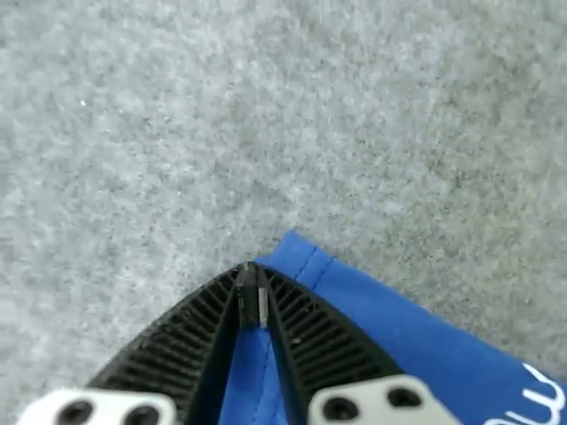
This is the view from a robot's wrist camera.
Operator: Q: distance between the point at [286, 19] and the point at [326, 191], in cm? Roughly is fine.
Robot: ~6 centimeters
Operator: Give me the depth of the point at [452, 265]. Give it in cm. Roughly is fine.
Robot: ~13 centimeters
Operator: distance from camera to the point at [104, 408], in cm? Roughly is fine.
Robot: ~7 centimeters
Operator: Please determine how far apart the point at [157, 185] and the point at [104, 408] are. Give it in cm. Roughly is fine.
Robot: ~7 centimeters
